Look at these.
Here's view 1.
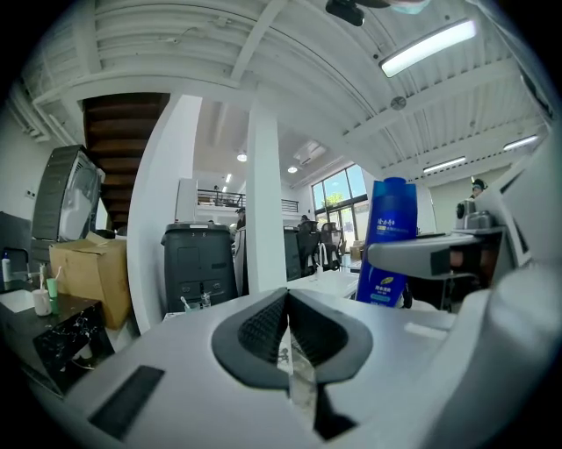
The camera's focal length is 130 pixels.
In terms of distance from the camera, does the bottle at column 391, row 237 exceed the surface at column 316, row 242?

no

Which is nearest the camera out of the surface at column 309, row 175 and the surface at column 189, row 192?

surface at column 189, row 192

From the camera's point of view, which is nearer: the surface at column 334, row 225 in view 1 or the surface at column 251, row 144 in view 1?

surface at column 251, row 144 in view 1

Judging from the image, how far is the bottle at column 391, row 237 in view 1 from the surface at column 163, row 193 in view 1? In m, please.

1.59

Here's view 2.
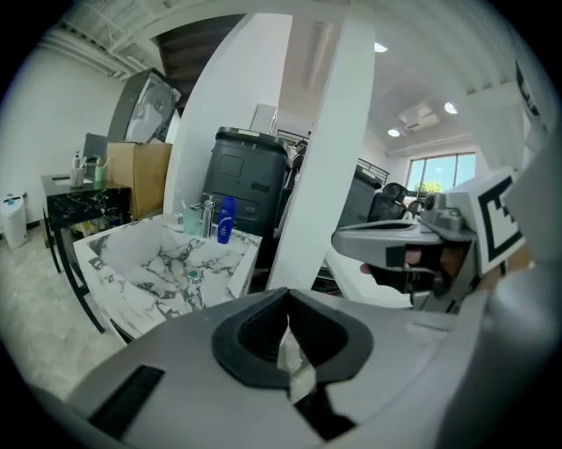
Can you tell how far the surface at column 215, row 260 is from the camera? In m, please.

0.47

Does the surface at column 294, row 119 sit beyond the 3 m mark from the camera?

yes

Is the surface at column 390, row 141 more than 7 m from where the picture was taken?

no

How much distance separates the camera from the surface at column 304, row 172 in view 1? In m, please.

6.36

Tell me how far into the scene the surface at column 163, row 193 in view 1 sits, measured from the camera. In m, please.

1.02

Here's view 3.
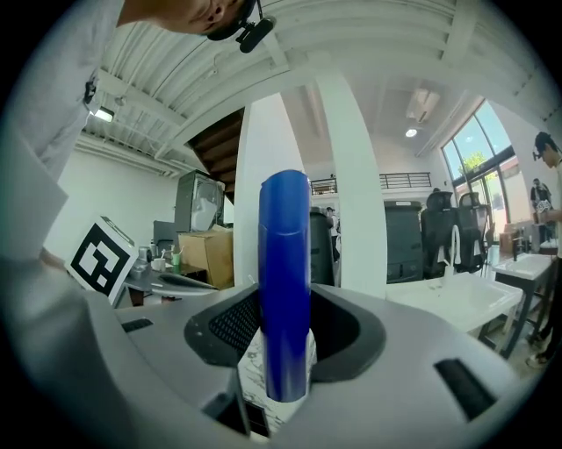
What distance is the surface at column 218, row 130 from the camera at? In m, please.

1.67

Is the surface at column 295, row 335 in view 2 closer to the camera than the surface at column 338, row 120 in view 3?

yes

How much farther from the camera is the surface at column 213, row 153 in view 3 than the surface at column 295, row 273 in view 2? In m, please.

1.40

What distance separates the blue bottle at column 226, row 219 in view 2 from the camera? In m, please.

0.46

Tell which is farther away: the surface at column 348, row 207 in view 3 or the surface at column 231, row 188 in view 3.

surface at column 231, row 188 in view 3

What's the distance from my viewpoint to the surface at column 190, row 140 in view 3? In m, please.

1.85

